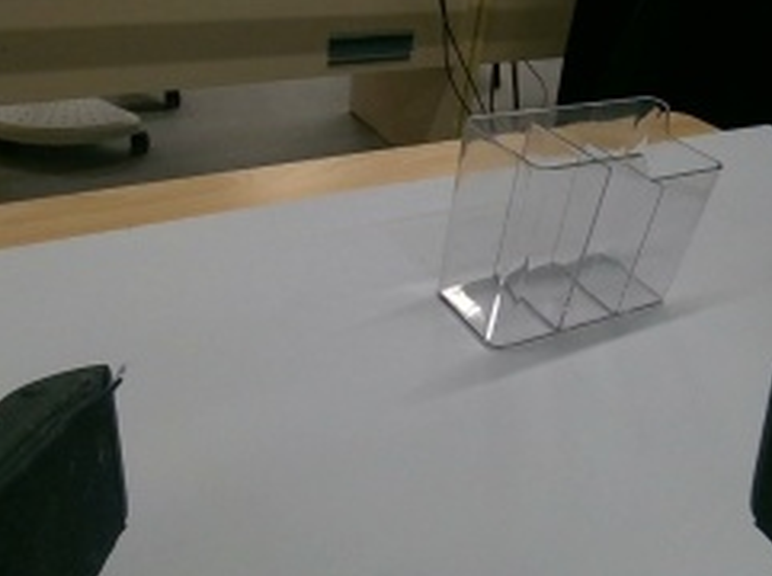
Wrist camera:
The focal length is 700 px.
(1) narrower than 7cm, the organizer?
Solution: No
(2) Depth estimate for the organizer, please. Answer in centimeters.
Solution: Approximately 31.0cm
